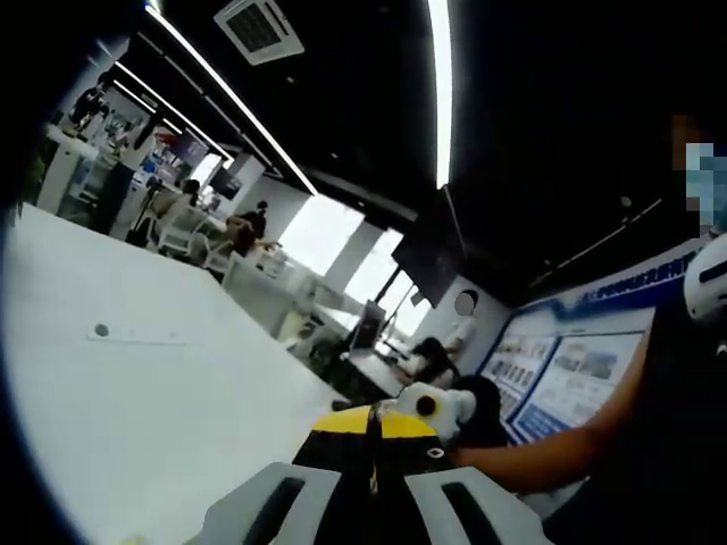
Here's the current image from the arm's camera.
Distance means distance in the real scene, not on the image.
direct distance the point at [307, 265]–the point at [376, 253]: 1.50m
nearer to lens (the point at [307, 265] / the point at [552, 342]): The point at [552, 342]
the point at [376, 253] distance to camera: 4.87m
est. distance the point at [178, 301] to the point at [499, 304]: 4.55m
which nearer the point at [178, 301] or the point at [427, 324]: The point at [178, 301]
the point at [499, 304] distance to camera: 4.06m
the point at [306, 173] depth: 4.38m
